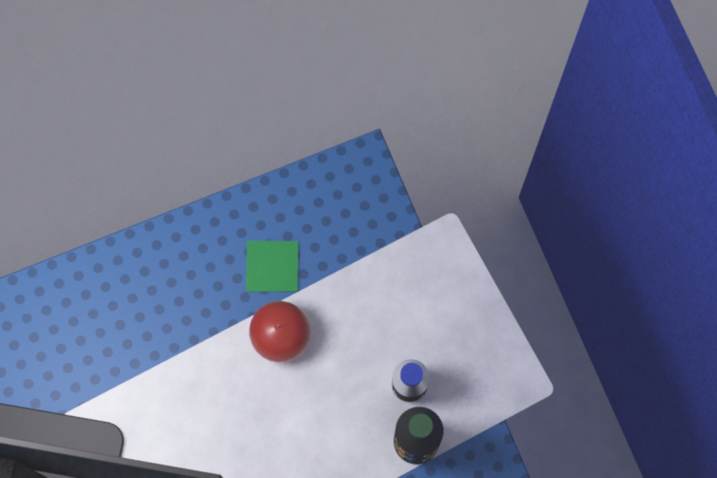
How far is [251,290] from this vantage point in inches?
93.80

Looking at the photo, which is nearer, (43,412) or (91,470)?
(91,470)

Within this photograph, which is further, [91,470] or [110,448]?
[110,448]

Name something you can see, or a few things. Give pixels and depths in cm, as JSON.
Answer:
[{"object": "tile", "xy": [272, 267], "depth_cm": 239.0}]

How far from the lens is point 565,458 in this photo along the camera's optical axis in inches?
126.44

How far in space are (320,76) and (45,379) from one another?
120.0cm

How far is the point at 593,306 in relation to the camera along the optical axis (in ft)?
9.968

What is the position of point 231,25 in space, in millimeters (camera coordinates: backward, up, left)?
(-3407, 424, 252)

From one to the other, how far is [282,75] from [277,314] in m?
1.163

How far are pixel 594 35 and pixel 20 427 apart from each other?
3.109ft

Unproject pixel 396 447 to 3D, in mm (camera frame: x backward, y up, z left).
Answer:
(-2280, -278, -51)

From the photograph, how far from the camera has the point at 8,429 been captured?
91.83 inches

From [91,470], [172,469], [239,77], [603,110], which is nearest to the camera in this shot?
[172,469]

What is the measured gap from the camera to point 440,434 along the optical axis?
86.82 inches

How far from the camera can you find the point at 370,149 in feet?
7.981

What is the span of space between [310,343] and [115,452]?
304 mm

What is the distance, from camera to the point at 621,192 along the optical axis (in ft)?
8.284

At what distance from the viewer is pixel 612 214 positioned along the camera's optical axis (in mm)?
2637
